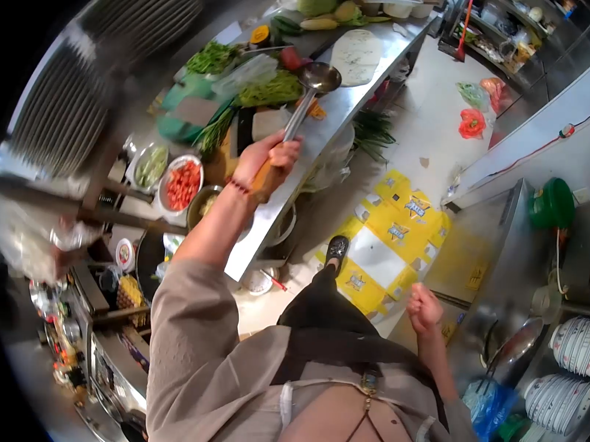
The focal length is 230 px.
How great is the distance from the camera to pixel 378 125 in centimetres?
136.4

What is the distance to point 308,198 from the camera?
1411mm

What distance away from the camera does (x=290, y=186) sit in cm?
71.6

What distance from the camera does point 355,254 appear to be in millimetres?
1425

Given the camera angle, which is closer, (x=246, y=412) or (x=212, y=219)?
(x=246, y=412)

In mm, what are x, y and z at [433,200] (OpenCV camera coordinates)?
(1006, -162, 1449)

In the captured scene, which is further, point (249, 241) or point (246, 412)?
point (249, 241)

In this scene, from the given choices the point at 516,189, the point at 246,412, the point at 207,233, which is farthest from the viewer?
the point at 516,189

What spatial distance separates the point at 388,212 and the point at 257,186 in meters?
1.362

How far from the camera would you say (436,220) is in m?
1.407

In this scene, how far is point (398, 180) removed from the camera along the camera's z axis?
1.486m

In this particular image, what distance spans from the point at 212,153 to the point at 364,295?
1.184m

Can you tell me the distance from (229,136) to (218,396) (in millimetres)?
741

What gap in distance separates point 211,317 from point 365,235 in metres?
1.295

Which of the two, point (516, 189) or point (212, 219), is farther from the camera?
point (516, 189)

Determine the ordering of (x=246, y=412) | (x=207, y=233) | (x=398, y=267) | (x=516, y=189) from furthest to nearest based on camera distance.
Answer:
1. (x=398, y=267)
2. (x=516, y=189)
3. (x=207, y=233)
4. (x=246, y=412)

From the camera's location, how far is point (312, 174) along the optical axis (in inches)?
40.10

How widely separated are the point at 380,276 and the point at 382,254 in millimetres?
143

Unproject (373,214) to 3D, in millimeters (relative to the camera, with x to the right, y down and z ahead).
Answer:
(533, -47, 1485)

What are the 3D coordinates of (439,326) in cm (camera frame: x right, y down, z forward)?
(28.7, 21.4, 35.5)

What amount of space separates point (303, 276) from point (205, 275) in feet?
4.348

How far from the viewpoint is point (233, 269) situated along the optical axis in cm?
69.4

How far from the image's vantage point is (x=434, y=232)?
1.384 m
